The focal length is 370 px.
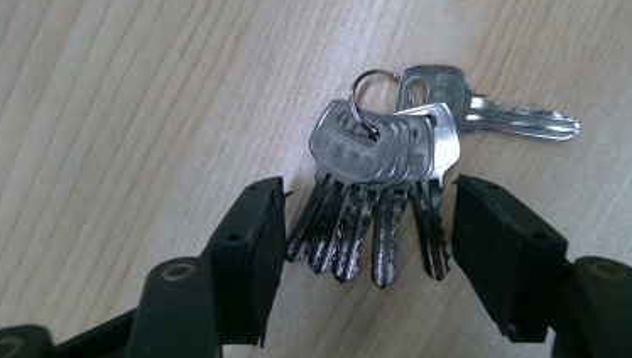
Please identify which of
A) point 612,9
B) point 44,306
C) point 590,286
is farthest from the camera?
point 44,306

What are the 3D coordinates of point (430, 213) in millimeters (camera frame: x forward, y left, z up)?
(107, -34, -10)

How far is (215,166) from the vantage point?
0.390 ft

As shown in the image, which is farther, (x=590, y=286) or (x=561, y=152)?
(x=561, y=152)

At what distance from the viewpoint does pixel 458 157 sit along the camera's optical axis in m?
0.107

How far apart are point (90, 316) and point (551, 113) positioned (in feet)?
0.524

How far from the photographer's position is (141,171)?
0.403 ft

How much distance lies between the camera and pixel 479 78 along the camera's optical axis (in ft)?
0.348

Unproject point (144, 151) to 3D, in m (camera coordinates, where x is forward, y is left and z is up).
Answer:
(0.122, 0.056, 0.009)

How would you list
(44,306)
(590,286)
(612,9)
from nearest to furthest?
(590,286)
(612,9)
(44,306)

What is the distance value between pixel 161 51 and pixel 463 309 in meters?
0.125

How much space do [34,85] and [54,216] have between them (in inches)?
1.77

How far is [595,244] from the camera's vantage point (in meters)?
0.101

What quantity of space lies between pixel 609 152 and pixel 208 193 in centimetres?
12.1

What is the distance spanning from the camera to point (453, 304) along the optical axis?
0.354 feet

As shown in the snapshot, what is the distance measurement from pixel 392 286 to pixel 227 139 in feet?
0.227

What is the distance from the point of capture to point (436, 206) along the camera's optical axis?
0.107 m

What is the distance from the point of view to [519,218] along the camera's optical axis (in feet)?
0.230

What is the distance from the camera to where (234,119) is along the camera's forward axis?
118mm

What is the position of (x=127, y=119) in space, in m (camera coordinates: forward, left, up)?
(0.123, 0.062, 0.020)

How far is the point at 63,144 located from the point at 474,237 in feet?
0.431

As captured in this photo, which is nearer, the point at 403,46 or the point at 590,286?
the point at 590,286
